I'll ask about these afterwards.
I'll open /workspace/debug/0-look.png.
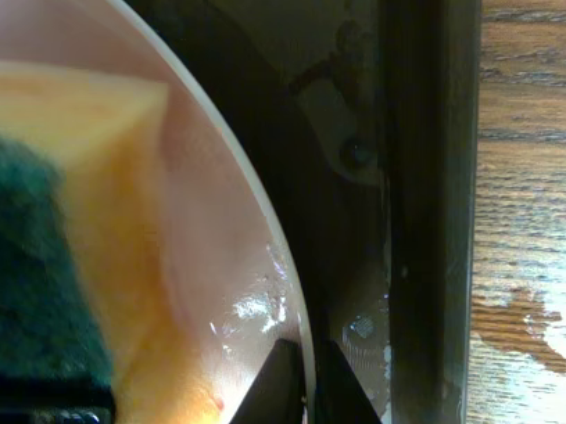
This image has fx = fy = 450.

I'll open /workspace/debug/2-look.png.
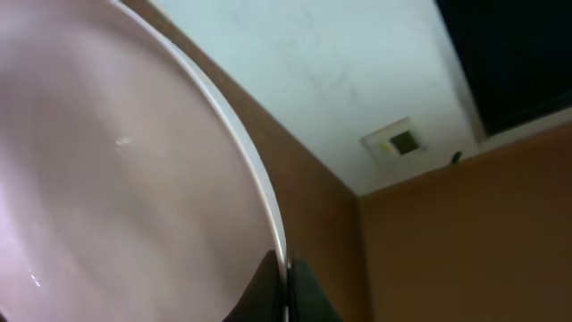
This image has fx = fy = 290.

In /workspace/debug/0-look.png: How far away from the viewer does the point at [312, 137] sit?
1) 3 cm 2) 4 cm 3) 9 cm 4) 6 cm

3)

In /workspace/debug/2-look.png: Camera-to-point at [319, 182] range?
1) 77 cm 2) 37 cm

1)

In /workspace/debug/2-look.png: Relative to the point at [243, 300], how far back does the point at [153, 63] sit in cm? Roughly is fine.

4 cm

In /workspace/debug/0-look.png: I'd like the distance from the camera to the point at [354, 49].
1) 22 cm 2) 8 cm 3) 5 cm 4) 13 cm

2)

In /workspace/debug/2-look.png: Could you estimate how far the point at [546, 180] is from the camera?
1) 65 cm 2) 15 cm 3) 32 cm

1)

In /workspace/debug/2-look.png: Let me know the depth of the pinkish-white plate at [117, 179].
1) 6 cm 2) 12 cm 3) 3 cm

2)

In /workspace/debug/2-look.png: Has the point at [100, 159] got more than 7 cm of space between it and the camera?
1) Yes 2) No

1)

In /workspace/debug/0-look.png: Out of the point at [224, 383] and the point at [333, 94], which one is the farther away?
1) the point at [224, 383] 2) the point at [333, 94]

1)

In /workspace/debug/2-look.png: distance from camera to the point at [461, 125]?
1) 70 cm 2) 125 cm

1)

